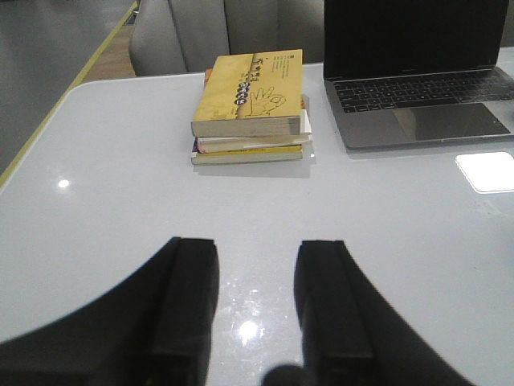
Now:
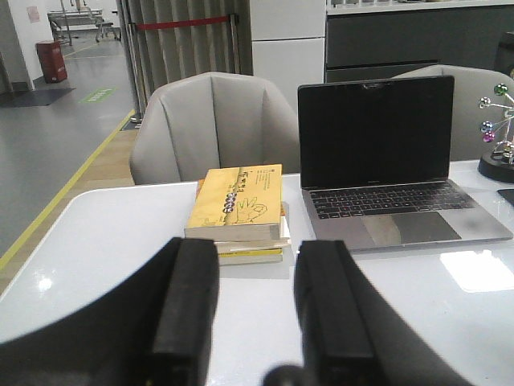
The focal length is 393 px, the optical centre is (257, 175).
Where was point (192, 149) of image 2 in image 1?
[199, 38]
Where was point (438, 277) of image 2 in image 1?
[481, 176]
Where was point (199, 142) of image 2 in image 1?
[207, 29]
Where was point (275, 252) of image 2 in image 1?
[294, 148]
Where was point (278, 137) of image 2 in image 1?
[297, 21]
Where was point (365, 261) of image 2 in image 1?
[395, 159]
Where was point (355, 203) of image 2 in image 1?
[386, 94]
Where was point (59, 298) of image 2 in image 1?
[58, 196]
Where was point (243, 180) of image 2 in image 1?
[258, 68]
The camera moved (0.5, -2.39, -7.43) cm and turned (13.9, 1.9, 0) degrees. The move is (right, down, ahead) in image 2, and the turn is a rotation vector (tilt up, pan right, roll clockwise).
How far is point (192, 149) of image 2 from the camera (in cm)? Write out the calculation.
Same point in image 1: (199, 38)
Lens distortion: small
Corrected for the turn = (199, 38) rotated by (-13.9, -1.9, 0) degrees = (189, 138)
Disparity in y = 138 - 149 = -11 px
Pixels from centre = 138 - 175 = -37 px
Depth = (focal length · move down - pixels from centre · move ahead) / disparity = (393 · (-2.39) - (-37) · (-7.43)) / (-11) = (-939.27 - 274.91) / (-11) = -1214.18 / (-11) = 110.4 cm
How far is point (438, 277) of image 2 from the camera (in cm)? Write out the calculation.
Same point in image 1: (481, 176)
Lens distortion: small
Corrected for the turn = (481, 176) rotated by (-13.9, -1.9, 0) degrees = (470, 272)
Disparity in x = 470 - 438 = 32 px
Pixels from centre = 470 - 257 = 213 px
Depth = (focal length · move right - pixels from centre · move ahead) / disparity = (393 · 0.5 - 213 · (-7.43)) / 32 = (196.5 - (-1582.59)) / 32 = 1779.09 / 32 = 55.6 cm
